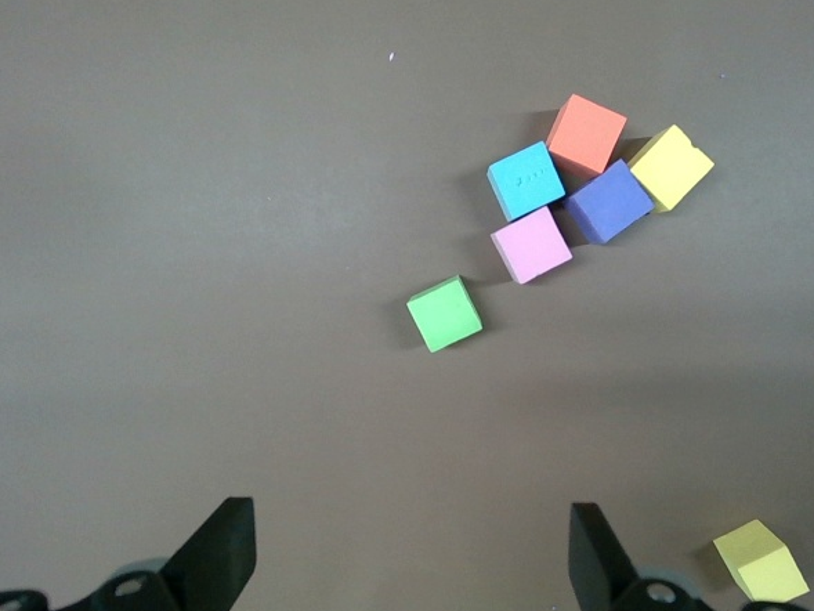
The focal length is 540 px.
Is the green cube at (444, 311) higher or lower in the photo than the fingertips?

Higher

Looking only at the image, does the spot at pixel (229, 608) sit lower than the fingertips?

Yep

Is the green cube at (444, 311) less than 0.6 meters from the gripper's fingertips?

Yep

